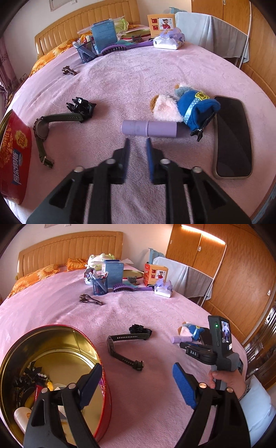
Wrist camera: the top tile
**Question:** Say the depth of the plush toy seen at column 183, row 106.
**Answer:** 12.6 centimeters

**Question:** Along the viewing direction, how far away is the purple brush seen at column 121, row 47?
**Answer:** 39.4 centimeters

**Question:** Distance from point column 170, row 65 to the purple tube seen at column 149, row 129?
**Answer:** 20.7 centimeters

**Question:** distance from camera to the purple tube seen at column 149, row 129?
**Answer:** 13.0 centimeters

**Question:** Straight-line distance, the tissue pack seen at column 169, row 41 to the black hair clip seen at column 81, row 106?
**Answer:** 36.1 centimeters

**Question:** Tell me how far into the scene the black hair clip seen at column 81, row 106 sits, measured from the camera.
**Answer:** 18.0 centimeters

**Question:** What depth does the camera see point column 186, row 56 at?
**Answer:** 27.7 centimeters

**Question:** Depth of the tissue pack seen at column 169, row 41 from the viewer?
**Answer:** 30.9 centimeters

